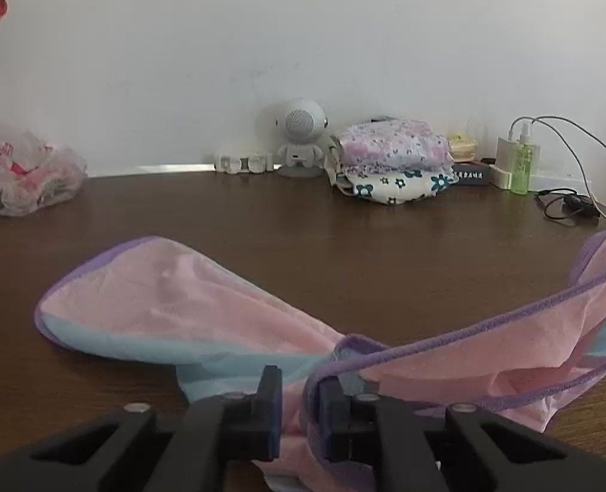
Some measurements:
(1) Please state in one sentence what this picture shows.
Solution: The picture shows a robotic gripper at a piece of striped fabric on a dark brown table, with various household items lined up along a white wall behind it.
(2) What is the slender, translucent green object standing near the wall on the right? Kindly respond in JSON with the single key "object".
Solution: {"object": "bottle"}
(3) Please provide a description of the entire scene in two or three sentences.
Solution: A dark brown table stands against a plain white wall, and a pink and light blue cloth with purple edging is spread across its front, where the black jaws of a gripper are visible. Along the back of the table are a plastic bag, a small white figure with a round head, folded floral fabrics, a green bottle and some black cables.
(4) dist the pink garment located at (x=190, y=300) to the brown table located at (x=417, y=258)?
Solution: 0.239 m
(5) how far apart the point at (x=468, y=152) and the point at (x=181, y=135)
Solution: 0.529 m
